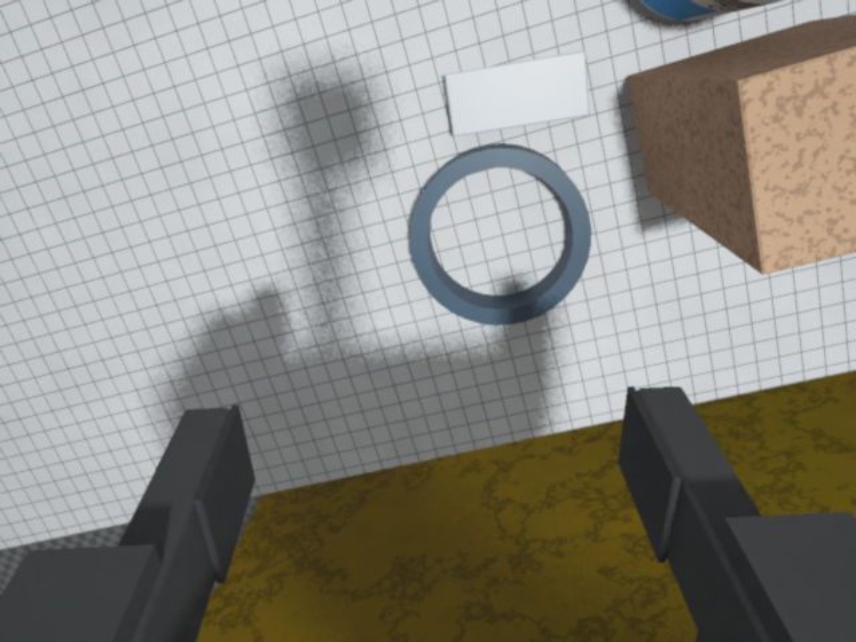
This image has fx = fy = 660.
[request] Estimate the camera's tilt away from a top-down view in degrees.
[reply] 21°
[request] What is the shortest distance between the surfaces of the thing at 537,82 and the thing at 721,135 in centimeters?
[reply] 2.2 cm
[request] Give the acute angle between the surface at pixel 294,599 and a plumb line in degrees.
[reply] 0°
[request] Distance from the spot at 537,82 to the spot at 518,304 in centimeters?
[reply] 11.5 cm
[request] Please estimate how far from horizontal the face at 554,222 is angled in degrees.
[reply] 0°
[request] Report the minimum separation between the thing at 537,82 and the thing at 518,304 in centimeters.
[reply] 0.8 cm
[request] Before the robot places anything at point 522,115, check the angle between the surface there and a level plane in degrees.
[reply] 0°
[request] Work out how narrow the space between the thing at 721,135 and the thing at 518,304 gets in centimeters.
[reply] 3.5 cm
